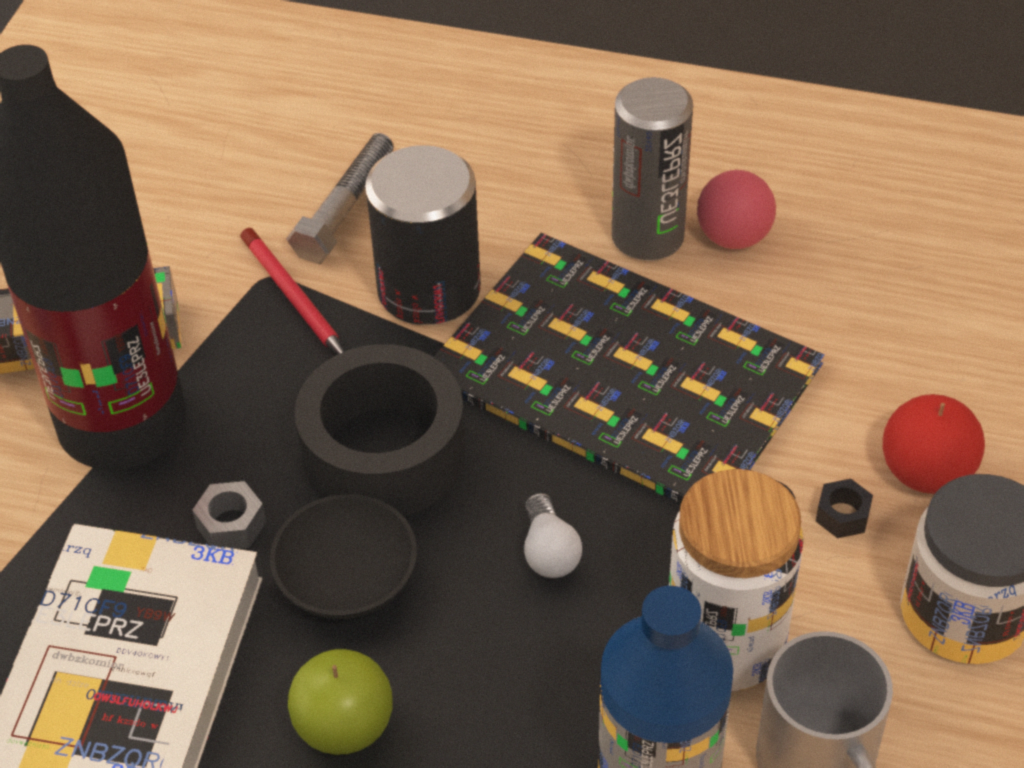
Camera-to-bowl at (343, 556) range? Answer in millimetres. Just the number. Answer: 1197
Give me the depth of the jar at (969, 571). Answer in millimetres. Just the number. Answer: 1073
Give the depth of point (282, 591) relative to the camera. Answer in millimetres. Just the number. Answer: 1155
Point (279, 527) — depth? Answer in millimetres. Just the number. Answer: 1217
